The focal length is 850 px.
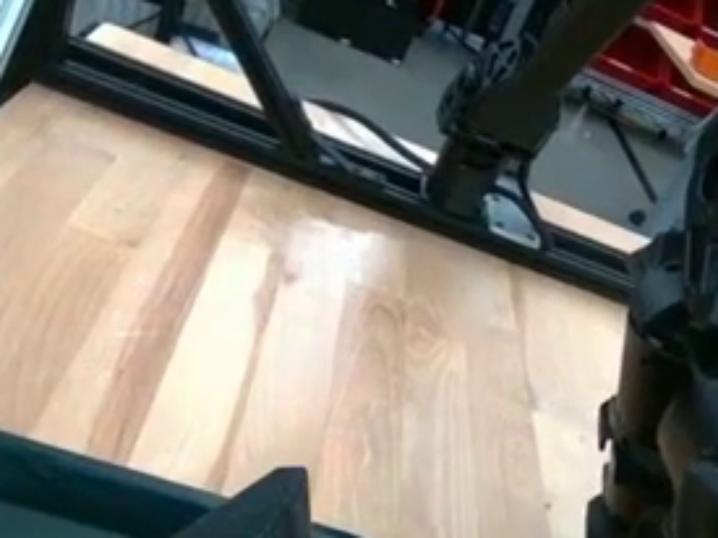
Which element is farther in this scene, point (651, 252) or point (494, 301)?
point (494, 301)

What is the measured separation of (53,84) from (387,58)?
3285 mm

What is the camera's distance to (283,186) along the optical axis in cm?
69.4

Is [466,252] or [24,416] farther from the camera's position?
[466,252]

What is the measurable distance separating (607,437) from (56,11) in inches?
20.50

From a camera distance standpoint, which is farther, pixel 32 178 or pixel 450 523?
pixel 32 178

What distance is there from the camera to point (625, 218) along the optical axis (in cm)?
325.1

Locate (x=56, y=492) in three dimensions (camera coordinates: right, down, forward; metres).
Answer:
(-0.129, 0.096, 0.360)

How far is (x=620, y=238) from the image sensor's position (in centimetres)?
85.2

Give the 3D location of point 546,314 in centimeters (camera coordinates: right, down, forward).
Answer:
(15.3, 3.8, 68.0)

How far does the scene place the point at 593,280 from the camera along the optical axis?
739mm

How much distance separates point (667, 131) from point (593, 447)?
13.863 ft

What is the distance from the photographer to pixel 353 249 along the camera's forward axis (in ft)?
2.14

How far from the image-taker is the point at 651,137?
4.36 m

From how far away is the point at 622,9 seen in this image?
53.8 cm

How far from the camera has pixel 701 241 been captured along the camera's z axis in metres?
0.28

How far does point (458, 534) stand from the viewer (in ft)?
1.43

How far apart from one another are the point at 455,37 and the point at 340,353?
373.9cm

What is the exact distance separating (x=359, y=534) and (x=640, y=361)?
17.6 centimetres

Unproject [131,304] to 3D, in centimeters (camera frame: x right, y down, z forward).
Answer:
(-13.1, 2.1, 49.9)

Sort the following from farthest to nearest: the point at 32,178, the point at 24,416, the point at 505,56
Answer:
the point at 505,56
the point at 32,178
the point at 24,416

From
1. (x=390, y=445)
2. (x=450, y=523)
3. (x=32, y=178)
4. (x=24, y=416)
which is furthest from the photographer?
(x=32, y=178)

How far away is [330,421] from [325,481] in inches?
1.82
